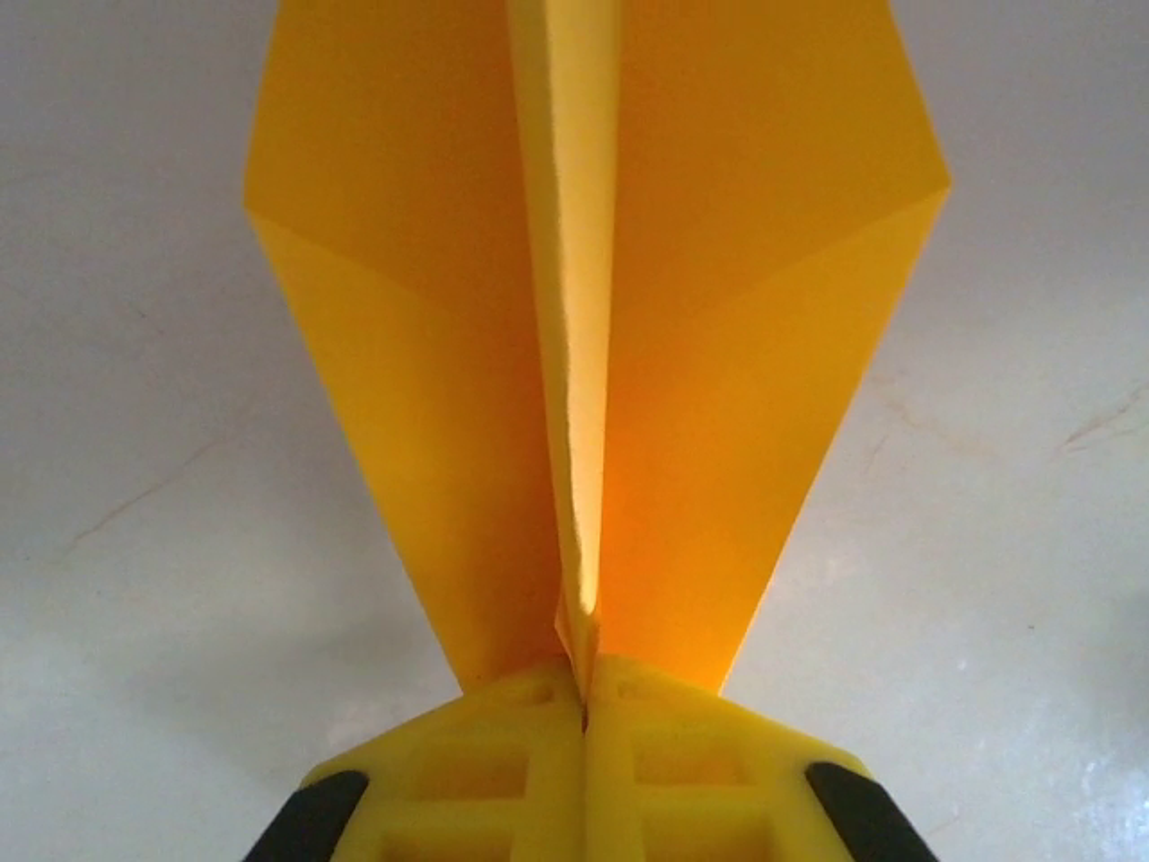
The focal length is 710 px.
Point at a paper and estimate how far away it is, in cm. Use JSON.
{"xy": [476, 207], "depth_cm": 6.7}
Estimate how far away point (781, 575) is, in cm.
12.6
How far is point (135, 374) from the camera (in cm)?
10.1
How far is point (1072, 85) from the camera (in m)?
0.121
